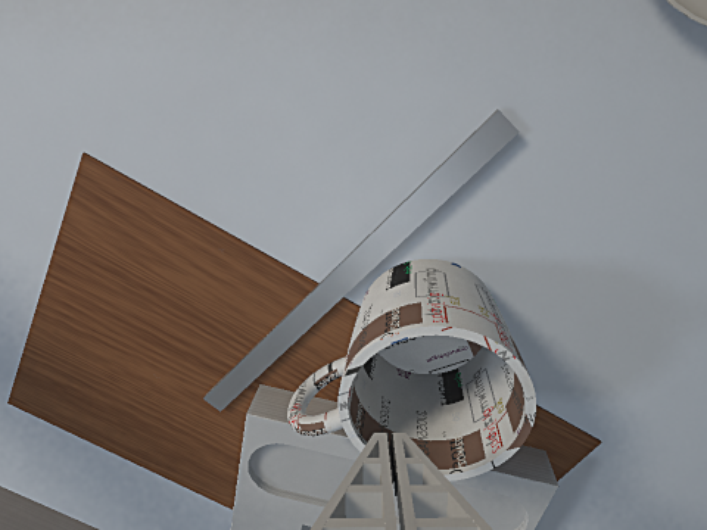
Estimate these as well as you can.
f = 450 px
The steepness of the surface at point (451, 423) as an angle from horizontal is 88 deg.
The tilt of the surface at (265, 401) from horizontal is 90 deg.
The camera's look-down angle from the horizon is 66 deg.
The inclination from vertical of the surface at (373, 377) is 3 deg.
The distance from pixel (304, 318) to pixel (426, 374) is 0.08 meters.
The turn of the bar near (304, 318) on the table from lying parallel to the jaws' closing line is 47 deg.
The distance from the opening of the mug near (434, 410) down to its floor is 0.07 meters.
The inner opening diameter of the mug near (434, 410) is 0.08 meters.
